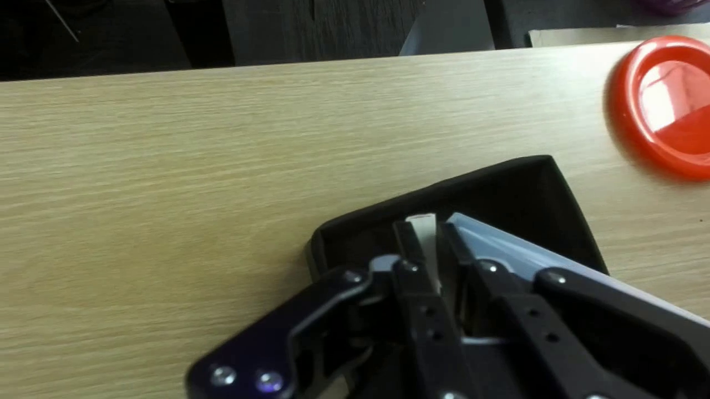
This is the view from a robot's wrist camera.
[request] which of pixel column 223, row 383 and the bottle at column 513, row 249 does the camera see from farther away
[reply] the bottle at column 513, row 249
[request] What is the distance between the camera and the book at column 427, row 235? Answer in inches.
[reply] 6.7 inches
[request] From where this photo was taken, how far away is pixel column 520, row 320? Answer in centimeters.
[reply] 9.4 centimeters
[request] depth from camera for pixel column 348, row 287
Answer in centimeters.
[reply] 11.5 centimeters
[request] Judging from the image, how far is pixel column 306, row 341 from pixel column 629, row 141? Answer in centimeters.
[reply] 36.5 centimeters
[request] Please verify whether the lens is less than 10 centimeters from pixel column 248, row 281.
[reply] no
